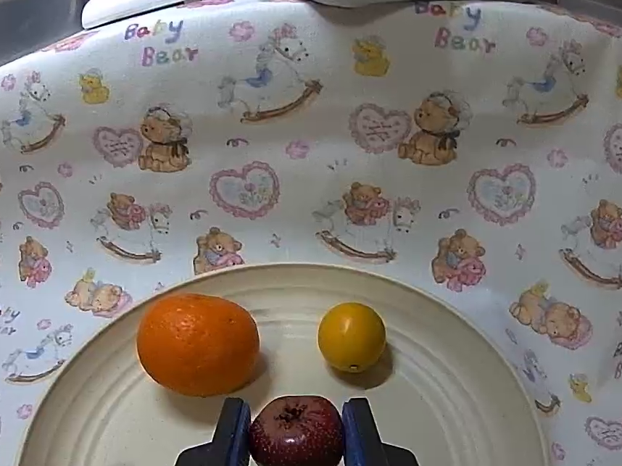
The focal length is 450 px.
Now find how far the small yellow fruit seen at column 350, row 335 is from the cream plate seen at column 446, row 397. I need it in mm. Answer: 47 mm
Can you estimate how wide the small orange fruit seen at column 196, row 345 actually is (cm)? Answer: 4.9 cm
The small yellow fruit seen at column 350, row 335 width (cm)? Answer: 2.8 cm
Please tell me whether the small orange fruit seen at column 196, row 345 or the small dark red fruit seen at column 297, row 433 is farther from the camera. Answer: the small orange fruit
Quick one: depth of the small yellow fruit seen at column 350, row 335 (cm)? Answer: 17.7 cm
